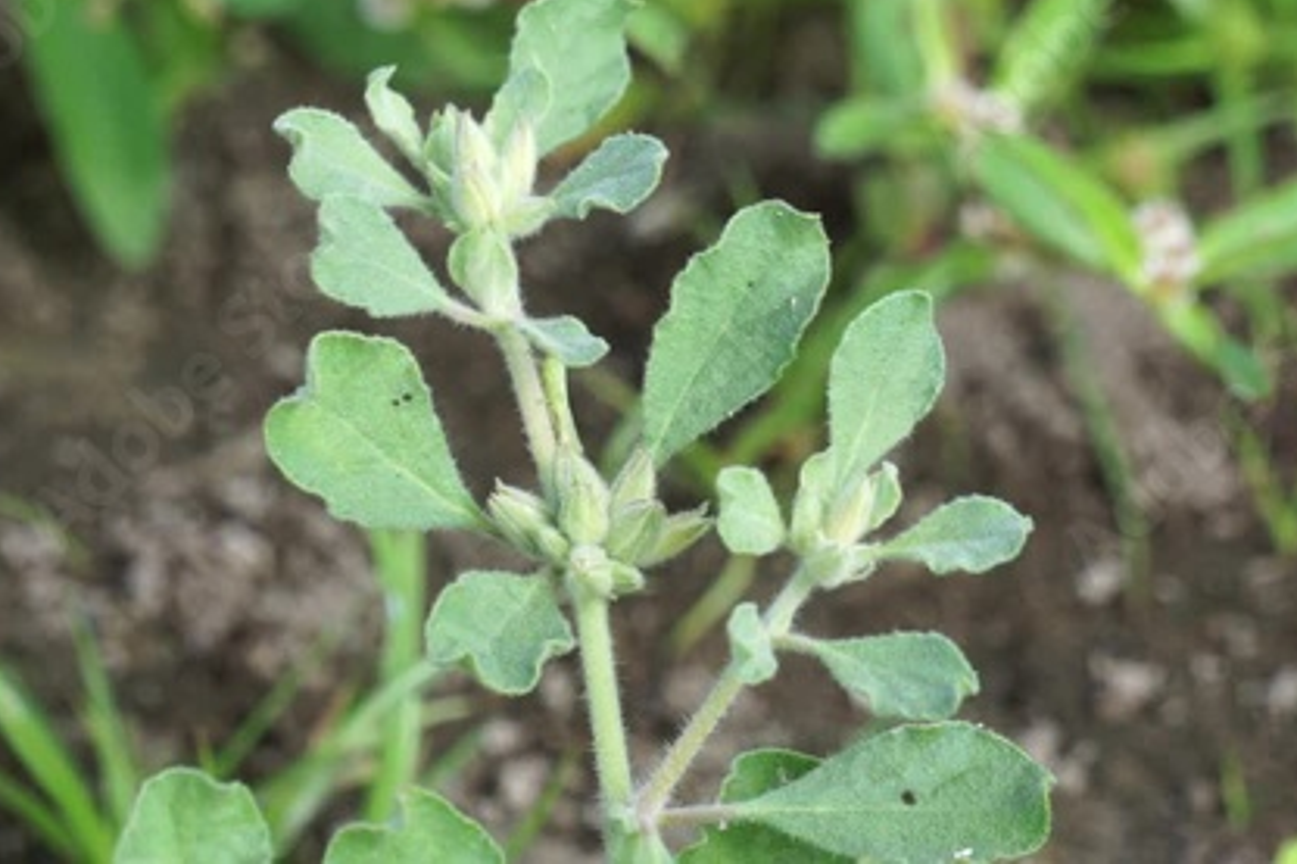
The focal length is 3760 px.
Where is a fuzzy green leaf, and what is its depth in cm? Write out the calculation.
Location: (734, 322)
Opposite edges: (650, 450), (802, 216)
Size in the image = sqrt((802 - 650)^2 + (450 - 216)^2) = 279 px
Actual size ≈ 2.2 cm
Distance = focal length * actual size / size in the image = 3760 * 2.2 / 279 = 29.6 cm
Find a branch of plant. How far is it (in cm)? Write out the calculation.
Location: (712, 709)
Opposite edges: (637, 821), (805, 578)
Size in the image = sqrt((805 - 637)^2 + (821 - 578)^2) = 295 px
Actual size ≈ 2.3 cm
Distance = focal length * actual size / size in the image = 3760 * 2.3 / 295 = 29.3 cm
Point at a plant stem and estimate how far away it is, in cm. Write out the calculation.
Location: (400, 662)
Opposite edges: (385, 818), (403, 531)
Size in the image = sqrt((403 - 385)^2 + (818 - 531)^2) = 288 px
Actual size ≈ 3.2 cm
Distance = focal length * actual size / size in the image = 3760 * 3.2 / 288 = 41.8 cm
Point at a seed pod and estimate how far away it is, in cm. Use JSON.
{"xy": [475, 176], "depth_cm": 29.0}
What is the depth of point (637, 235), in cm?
55.2
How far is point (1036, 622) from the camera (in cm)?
49.1
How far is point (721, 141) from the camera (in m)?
0.56
